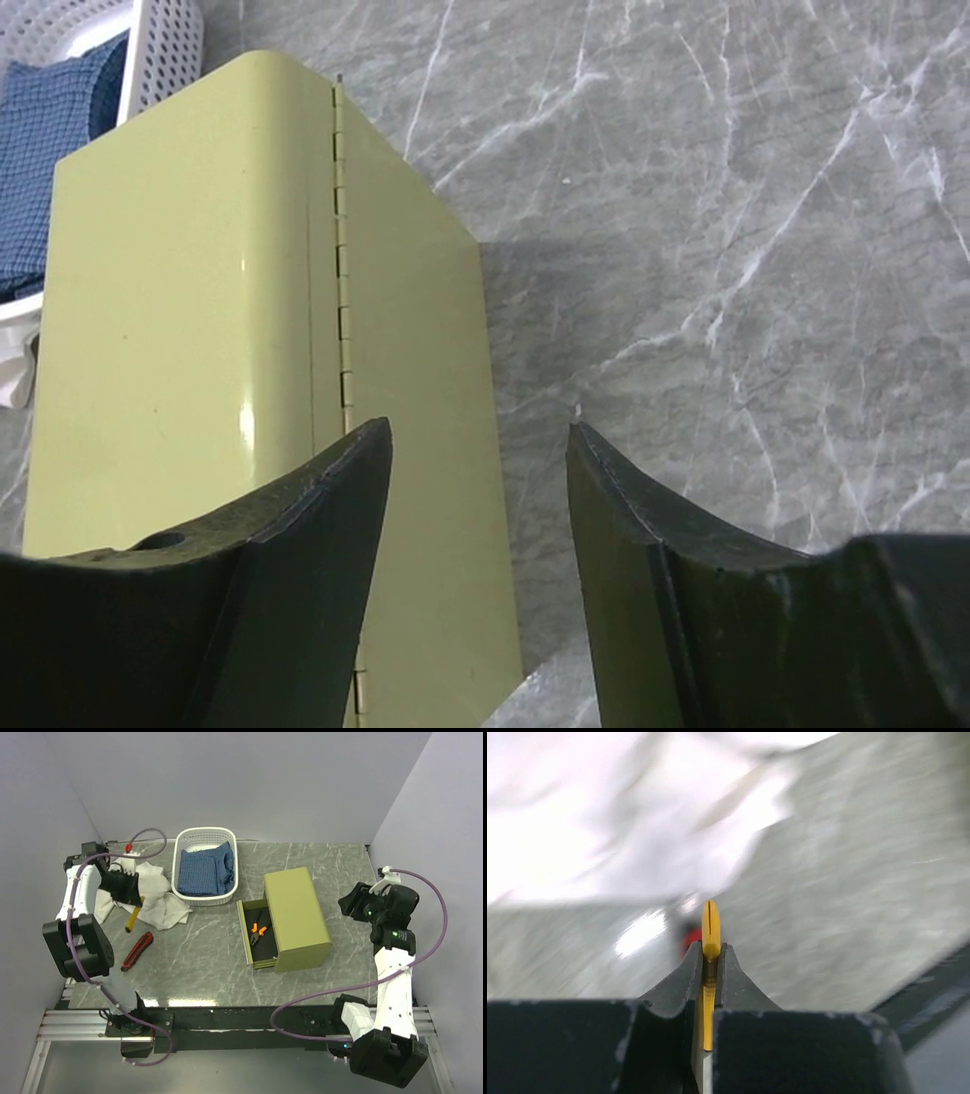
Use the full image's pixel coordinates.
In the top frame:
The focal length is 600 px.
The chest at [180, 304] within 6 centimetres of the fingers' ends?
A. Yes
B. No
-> B. No
